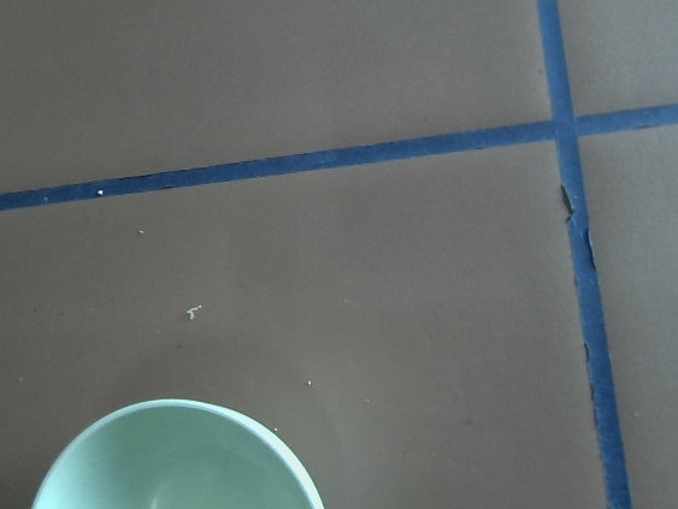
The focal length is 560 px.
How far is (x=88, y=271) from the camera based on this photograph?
1.019 ft

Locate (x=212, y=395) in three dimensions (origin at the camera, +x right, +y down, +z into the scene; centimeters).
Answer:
(-6.6, 7.4, 29.2)

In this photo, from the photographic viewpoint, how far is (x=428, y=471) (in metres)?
0.269

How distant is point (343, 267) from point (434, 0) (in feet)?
0.493

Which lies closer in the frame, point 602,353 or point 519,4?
point 602,353

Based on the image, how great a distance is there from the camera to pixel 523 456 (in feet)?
0.863

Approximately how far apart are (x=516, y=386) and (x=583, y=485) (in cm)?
5.2

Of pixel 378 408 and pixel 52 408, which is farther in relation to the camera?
pixel 52 408

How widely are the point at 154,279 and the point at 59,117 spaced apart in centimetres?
11.6

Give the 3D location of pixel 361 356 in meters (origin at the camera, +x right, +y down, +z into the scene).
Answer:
(0.011, 0.052, 0.281)

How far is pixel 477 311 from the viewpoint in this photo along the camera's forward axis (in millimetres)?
274

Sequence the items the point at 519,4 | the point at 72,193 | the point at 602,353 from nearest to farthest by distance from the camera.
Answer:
the point at 602,353 < the point at 519,4 < the point at 72,193

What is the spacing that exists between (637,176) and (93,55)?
30.5 cm

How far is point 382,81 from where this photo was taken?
11.64 inches

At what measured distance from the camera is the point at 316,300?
11.34 inches

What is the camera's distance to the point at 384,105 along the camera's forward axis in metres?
0.294

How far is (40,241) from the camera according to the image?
318 mm

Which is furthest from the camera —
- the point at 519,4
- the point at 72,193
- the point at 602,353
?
the point at 72,193

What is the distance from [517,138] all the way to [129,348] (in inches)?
9.12

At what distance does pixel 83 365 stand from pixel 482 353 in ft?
0.699

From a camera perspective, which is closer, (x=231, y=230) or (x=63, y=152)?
(x=231, y=230)

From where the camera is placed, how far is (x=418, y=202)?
28.5 cm

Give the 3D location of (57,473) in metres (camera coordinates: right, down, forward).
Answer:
(-0.122, 0.095, 0.239)
